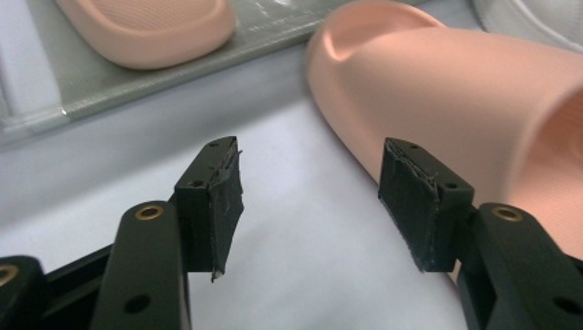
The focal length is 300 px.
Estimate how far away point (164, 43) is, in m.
0.160
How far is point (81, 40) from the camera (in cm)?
19.0
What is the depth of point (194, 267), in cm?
7.8
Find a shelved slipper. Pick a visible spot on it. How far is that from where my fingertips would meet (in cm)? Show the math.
Where the fingertips would meet: pixel (318, 170), depth ≈ 11.2 cm
Shelved slipper: pixel (146, 33), depth ≈ 15.7 cm
Ahead = object depth − fingertip depth = 15.7 − 11.2 = 4.5 cm
Right of the fingertips ≈ -8.7 cm
Down from the fingertips ≈ -7.2 cm
Total distance = √(ahead² + right² + down²) = √(4.5² + (-8.7)² + (-7.2)²) = 12.2 cm
